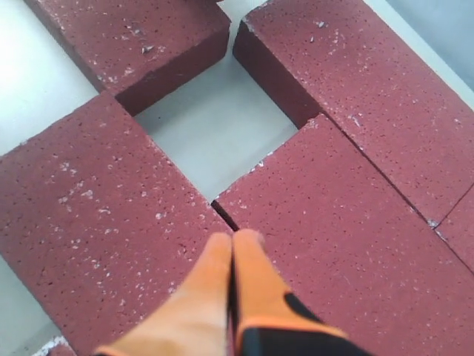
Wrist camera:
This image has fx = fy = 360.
* **lateral correction for the dark red brick located at (x=106, y=226):** left
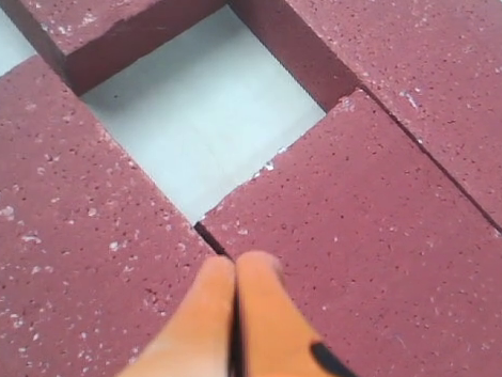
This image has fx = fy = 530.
* **lateral correction for the dark red brick located at (x=490, y=101):** right
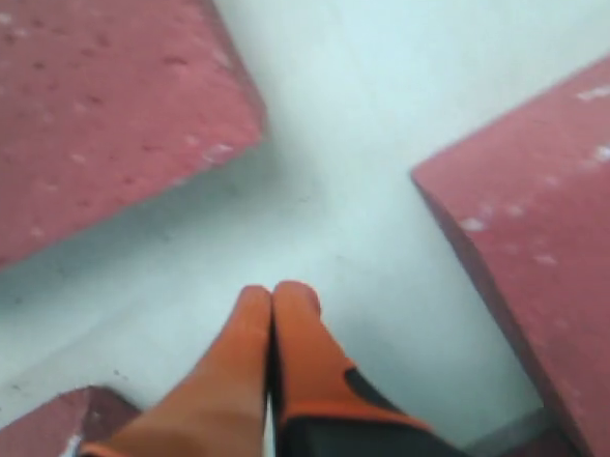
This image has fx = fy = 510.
* **lateral correction for the brick located at (x=99, y=86):** left
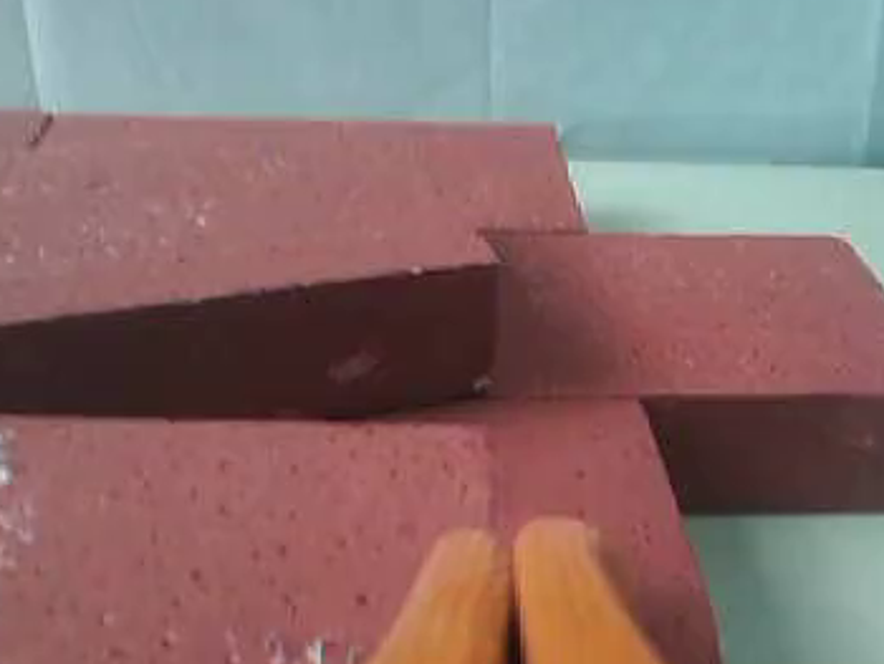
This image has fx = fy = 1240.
* **lateral correction for the brick located at (x=794, y=395):** right
